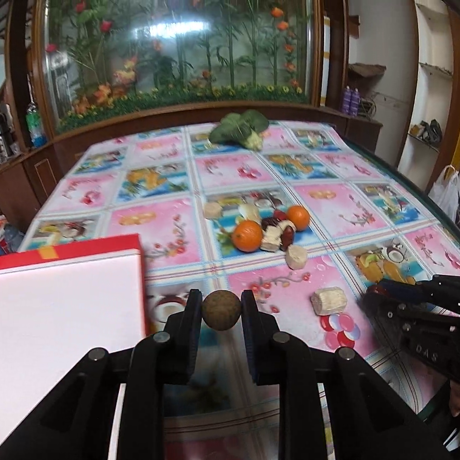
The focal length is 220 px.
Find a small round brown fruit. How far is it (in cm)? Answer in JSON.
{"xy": [221, 310], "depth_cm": 10.9}
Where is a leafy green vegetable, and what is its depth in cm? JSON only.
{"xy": [241, 129], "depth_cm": 43.9}
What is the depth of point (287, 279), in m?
0.210
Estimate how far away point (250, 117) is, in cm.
44.6
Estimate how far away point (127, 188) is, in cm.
35.0
